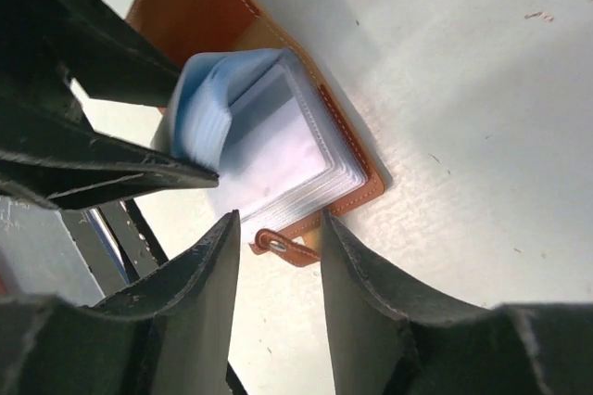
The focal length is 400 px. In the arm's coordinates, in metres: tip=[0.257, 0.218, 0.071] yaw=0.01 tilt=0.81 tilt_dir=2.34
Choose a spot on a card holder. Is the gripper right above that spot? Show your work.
Card holder: at (196, 13)
Going straight down, the gripper lands at: (337, 185)
Gap right in the picture ≈ -0.083 m
Gap up in the picture ≈ 0.076 m
Picture right, in the arm's axes = (cos(yaw), sin(yaw)) = (cos(0.01), sin(0.01)) = (1.000, 0.010)
Picture up, in the arm's axes = (-sin(yaw), cos(yaw)) = (-0.010, 1.000)
Move = gap right × picture right + gap up × picture up = -0.083 × (1.000, 0.010) + 0.076 × (-0.010, 1.000) = (-0.084, 0.075) m
New position = tip + move = (0.257, 0.218) + (-0.084, 0.075) = (0.173, 0.293) m
Length of the move = √((-0.084)² + 0.075²) = 0.113 m
Lined up (within 0.02 m)? 0.113 ≥ 0.02, so no
